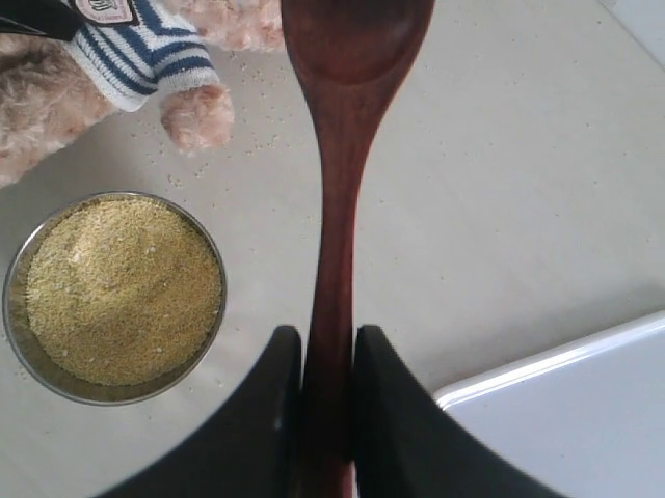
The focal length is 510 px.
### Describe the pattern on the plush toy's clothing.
Blue and white stripes

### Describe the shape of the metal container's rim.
The rim of the metal container is round.

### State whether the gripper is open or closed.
Closed on a spoon handle

### More than 20 centimetres between the camera and the steel bowl near (115,296)?
Yes.

